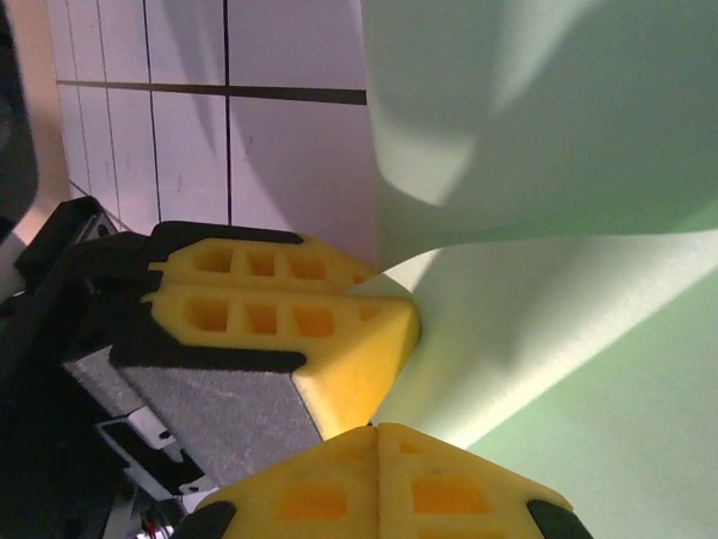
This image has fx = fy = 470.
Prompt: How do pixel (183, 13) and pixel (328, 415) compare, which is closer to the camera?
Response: pixel (328, 415)

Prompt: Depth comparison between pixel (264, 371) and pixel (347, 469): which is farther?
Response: pixel (264, 371)

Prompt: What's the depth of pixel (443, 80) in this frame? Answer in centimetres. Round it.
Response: approximately 11 cm

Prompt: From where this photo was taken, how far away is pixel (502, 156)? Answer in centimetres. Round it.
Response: approximately 10 cm

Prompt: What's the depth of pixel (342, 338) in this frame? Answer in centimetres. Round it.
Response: approximately 10 cm

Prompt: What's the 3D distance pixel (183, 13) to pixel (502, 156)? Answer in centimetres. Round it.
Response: approximately 18 cm

